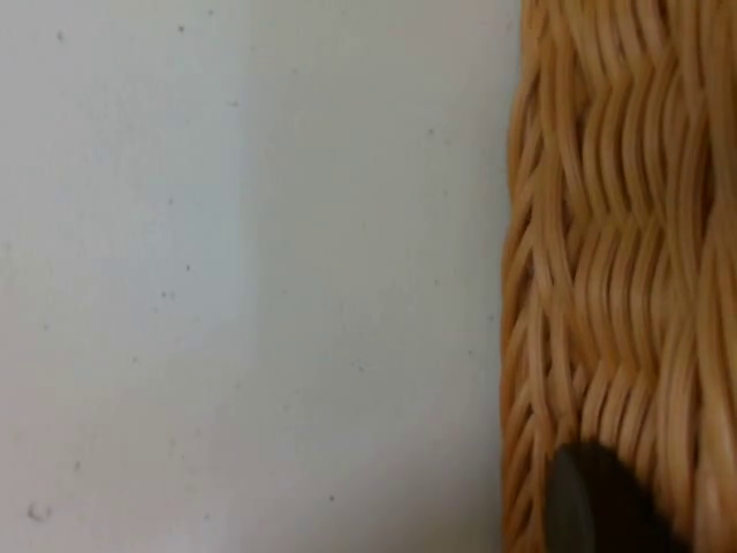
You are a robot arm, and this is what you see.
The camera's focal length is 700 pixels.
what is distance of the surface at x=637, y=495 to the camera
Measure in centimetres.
Roughly 11.7cm.
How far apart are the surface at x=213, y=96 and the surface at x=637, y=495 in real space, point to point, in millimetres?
Somewhere around 98mm.
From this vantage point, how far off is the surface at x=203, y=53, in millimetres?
122mm, roughly.
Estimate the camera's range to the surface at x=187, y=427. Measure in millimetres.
I'd say 126mm.
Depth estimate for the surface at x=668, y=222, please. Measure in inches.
Roughly 4.4in from the viewpoint.
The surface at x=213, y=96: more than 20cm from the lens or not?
nope
